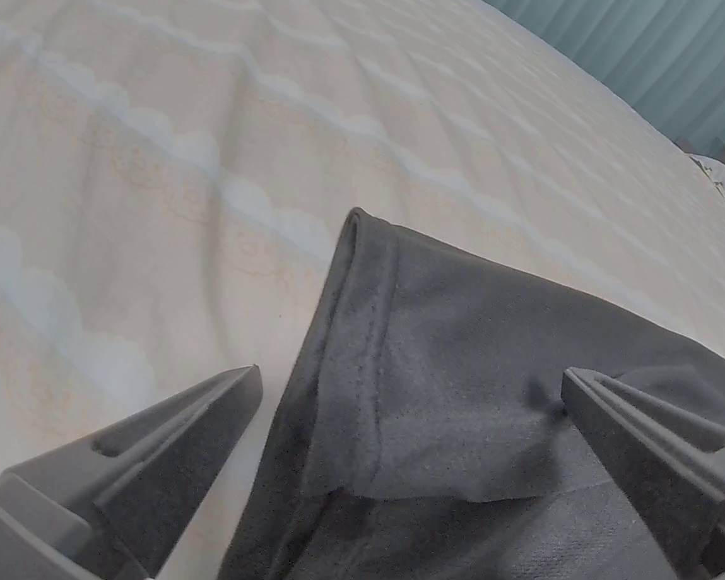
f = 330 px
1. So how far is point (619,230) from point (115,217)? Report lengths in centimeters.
33.5 cm
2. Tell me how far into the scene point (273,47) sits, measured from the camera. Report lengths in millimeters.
174 mm
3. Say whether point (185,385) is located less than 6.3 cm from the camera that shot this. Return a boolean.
false
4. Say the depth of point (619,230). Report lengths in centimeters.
23.0 cm
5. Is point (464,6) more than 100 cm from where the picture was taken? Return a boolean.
false
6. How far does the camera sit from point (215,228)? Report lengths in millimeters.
111 mm
